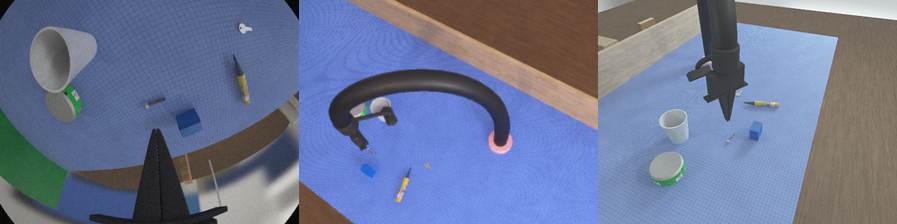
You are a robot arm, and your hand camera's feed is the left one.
Q1. How much space is there between your fingertips and the marker near (242, 82)? A rough figure will do. Use a full sentence.
A1. The straight-line distance between the gripper tips and the marker near (242, 82) is 18 centimeters.

Q2. How far away is the key near (240, 29) from the hand's fingertips? A rough figure will do. Use a full sentence.
A2. From the fingertips, the distance to the key near (240, 29) comes to 22 centimeters.

Q3. How much does the wrist need to advance for the fingertips to be even with the block near (188, 122)? A rough figure will do. Use a full sentence.
A3. The gripper's remaining advance to be level with the block near (188, 122) is 4 centimeters.

Q4. Which way is the can near (64, 104), left or right of the gripper jaws? Use a full sentence.
A4. From the hand's current position, the can near (64, 104) is to the left.

Q5. Give the distance from the end effector fingertips to the cup near (58, 56). A rough figure will do. Use a full sentence.
A5. Measured at the fingertips, my distance to the cup near (58, 56) is 18 centimeters.

